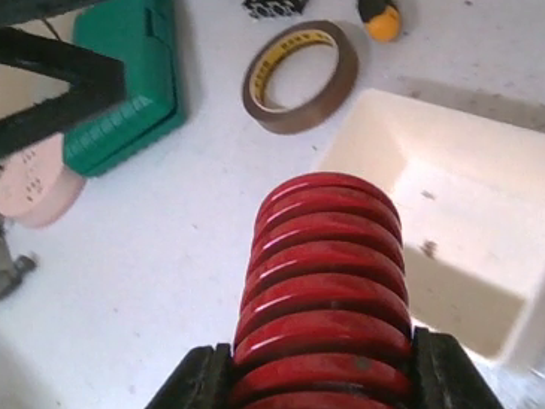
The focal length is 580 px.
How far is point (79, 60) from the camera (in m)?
0.174
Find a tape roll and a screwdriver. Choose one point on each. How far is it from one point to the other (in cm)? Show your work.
Tape roll: at (284, 121), depth ≈ 44.8 cm
Screwdriver: at (380, 17), depth ≈ 43.5 cm
Offset in the image plane ≈ 10.6 cm
Depth offset = 44.8 − 43.5 = 1.3 cm
Straight-line distance = √(offset in the image plane² + depth offset²) = √(10.6² + 1.3²) = 10.7 cm
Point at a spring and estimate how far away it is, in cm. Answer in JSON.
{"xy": [333, 238], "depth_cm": 10.2}
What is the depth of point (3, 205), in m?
0.577
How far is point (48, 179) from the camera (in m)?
0.551
